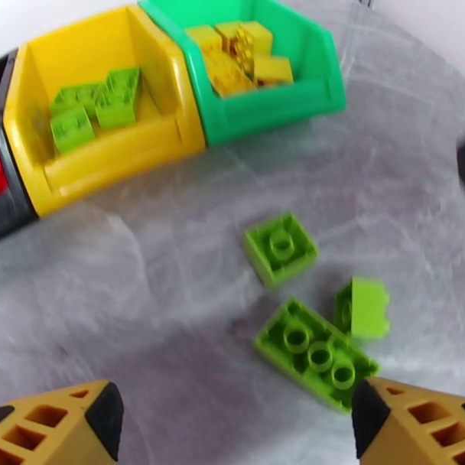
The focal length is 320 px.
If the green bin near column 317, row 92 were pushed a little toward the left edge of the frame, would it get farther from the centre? no
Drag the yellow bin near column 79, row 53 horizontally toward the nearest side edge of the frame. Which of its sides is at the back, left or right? right
